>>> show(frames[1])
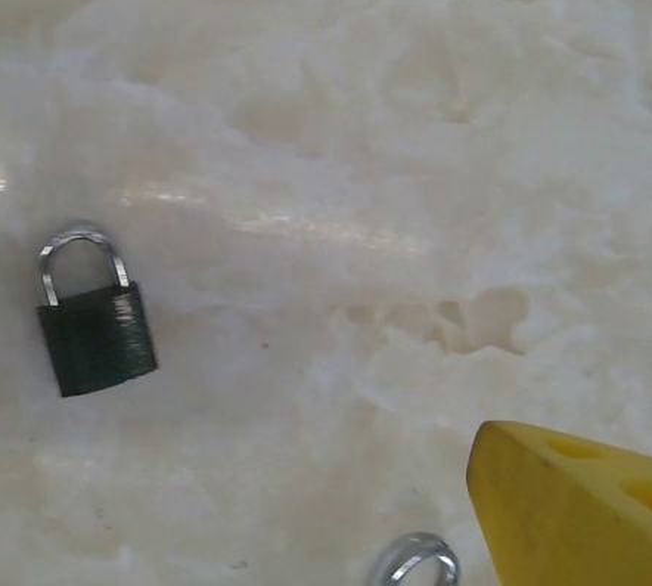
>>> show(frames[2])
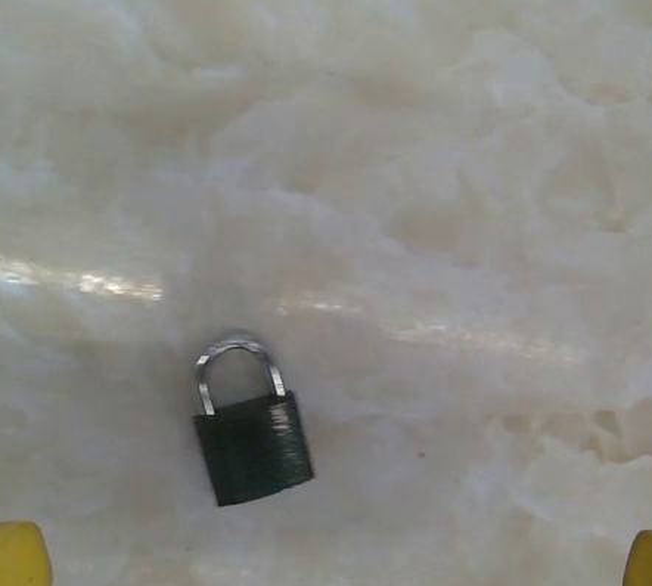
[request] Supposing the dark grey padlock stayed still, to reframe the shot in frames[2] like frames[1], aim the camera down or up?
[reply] down
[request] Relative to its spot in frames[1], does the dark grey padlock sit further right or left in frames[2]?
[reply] right
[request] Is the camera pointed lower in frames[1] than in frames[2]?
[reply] yes
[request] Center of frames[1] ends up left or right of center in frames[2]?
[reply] right
